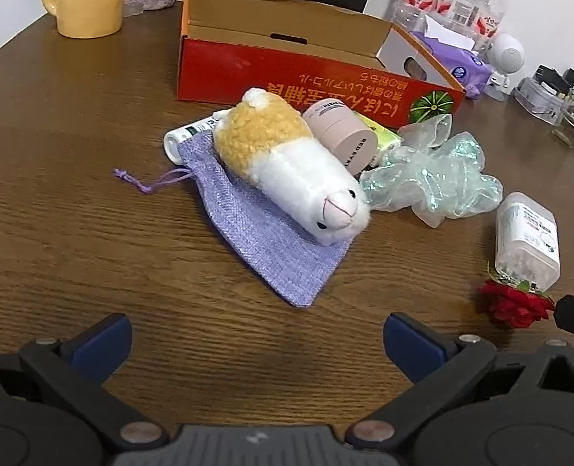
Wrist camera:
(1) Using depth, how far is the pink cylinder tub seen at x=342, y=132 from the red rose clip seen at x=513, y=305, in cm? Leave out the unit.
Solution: 19.3
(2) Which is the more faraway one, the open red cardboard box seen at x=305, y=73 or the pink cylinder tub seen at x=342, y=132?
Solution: open red cardboard box
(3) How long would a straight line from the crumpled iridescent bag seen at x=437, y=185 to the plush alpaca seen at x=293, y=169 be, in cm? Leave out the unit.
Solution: 13.8
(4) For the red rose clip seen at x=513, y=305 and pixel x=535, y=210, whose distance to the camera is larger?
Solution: pixel x=535, y=210
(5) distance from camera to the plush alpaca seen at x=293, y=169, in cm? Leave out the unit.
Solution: 24.6
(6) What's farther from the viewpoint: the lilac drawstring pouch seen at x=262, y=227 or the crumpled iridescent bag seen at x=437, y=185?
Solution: crumpled iridescent bag
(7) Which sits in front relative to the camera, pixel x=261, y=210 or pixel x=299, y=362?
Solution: pixel x=299, y=362
